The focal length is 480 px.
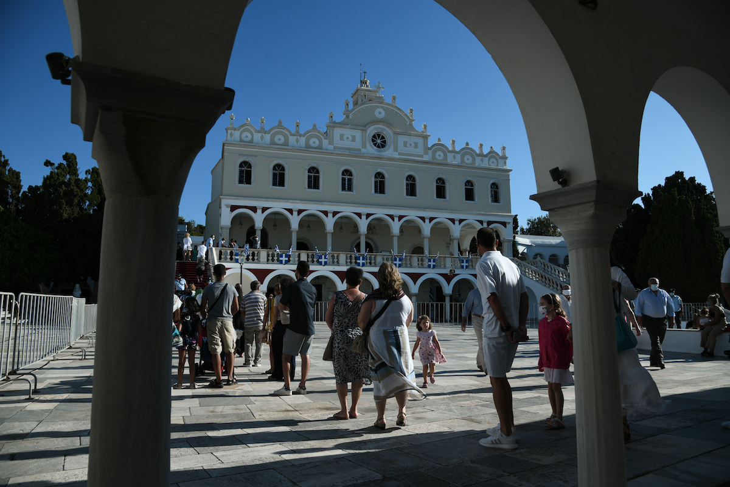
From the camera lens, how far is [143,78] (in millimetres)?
2195

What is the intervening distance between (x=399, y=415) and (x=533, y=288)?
2543cm

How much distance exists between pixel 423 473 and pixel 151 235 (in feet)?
7.96

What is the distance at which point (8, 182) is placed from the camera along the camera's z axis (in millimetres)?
33188

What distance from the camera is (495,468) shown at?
3428 millimetres

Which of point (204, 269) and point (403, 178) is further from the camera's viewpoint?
point (403, 178)

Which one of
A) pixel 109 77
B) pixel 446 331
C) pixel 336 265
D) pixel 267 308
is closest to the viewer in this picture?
pixel 109 77

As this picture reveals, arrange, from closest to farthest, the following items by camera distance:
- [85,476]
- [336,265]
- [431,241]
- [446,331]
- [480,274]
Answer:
[85,476], [480,274], [446,331], [336,265], [431,241]

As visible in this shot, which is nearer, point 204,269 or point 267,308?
point 267,308

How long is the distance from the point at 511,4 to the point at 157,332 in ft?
10.6

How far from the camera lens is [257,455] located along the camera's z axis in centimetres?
371

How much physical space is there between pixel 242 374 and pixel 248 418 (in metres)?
3.35

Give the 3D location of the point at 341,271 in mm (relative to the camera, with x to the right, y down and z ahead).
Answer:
(-1410, 1703, 28688)

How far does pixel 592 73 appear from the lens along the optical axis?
142 inches

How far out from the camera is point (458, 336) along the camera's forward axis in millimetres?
17281

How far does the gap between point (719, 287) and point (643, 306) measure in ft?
88.9

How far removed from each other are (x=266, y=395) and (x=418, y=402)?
200 cm

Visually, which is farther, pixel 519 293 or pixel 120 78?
pixel 519 293

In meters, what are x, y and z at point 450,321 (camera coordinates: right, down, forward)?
(4.93, 4.47, 27.48)

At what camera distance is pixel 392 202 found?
3088cm

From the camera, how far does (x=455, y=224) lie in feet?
105

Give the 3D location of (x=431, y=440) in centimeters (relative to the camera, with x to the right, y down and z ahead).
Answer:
(58, 172, 418)

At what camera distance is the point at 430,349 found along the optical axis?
23.2ft
